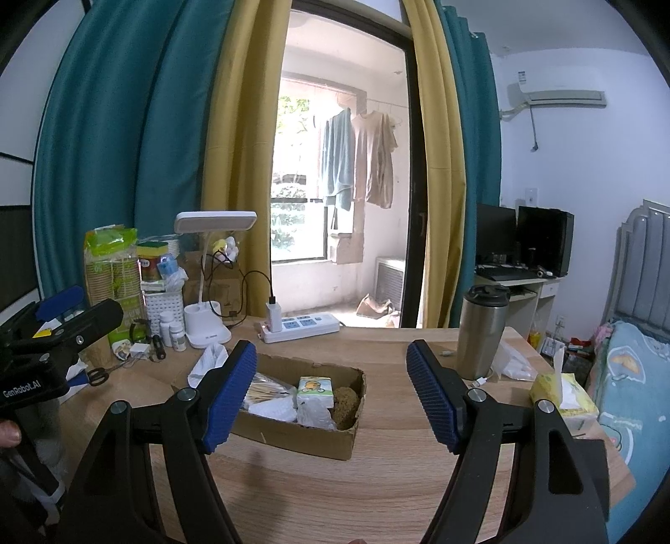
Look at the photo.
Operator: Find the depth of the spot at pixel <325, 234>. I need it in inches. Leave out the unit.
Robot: 103.5
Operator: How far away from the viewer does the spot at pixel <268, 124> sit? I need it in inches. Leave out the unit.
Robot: 25.3
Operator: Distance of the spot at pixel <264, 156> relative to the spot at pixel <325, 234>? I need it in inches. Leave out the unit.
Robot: 77.3
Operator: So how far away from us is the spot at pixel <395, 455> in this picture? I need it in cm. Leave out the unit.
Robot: 26.2
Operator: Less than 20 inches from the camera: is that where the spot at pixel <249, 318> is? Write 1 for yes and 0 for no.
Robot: 0
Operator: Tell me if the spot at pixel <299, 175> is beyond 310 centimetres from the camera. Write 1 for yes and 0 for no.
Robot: 0
